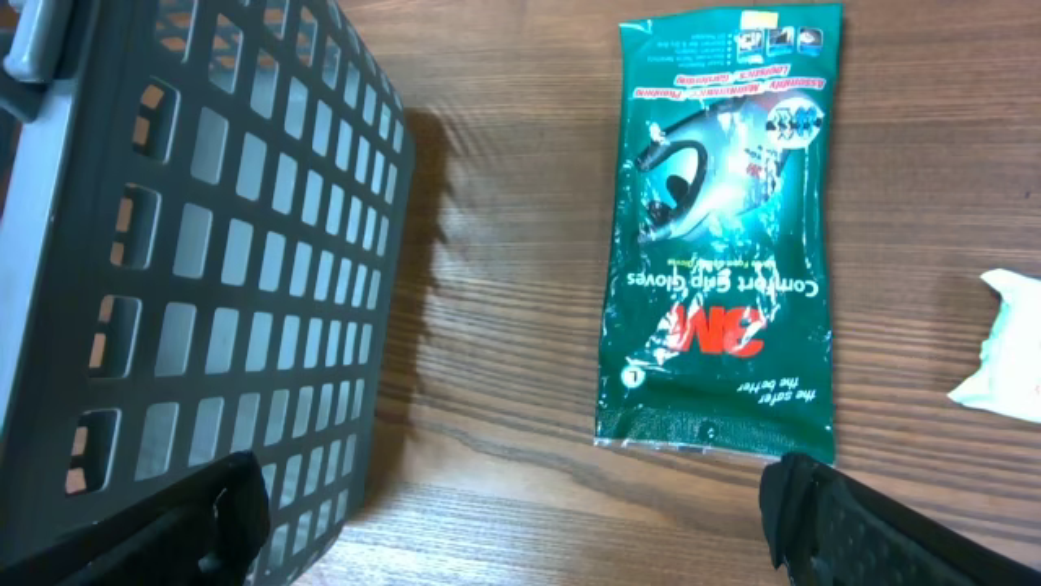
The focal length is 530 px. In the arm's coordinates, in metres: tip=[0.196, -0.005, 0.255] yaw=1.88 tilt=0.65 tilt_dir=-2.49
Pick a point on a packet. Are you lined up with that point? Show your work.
Packet: at (718, 319)
Where the gripper would land if lowered straight down: (617, 403)
Offset right in the picture ~ 0.064 m
Offset up in the picture ~ 0.053 m
Picture right, in the arm's axes = (cos(yaw), sin(yaw)) = (cos(1.88), sin(1.88)) = (-0.304, 0.953)
Picture up, in the arm's axes = (-sin(yaw), cos(yaw)) = (-0.953, -0.304)
Move = offset right * picture right + offset up * picture up = 0.064 * (-0.304, 0.953) + 0.053 * (-0.953, -0.304) = (-0.070, 0.045) m
Target = tip + move = (0.196, -0.005) + (-0.070, 0.045) = (0.126, 0.040) m
Length of the move = sqrt((-0.070)**2 + 0.045**2) = 0.083 m
Lined up (within 0.02 m)? 0.083 >= 0.02, so no
